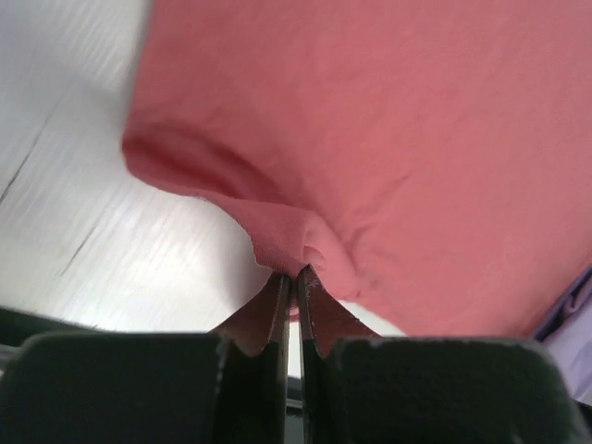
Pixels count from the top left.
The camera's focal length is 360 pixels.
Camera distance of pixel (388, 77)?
approximately 239 mm
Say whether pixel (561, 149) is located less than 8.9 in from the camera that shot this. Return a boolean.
false
